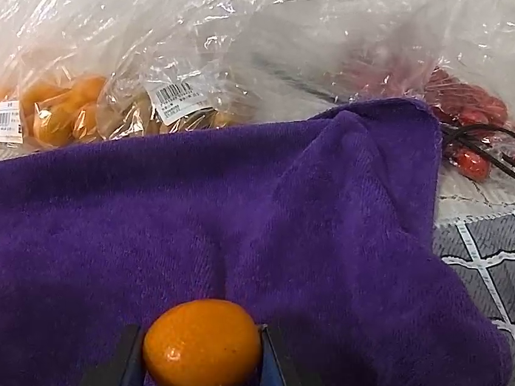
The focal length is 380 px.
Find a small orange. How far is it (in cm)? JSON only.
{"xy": [203, 348], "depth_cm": 10.0}
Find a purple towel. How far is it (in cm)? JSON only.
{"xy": [14, 270], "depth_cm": 18.9}
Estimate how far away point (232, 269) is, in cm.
16.5
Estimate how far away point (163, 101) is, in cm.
23.5
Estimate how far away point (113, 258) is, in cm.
18.4
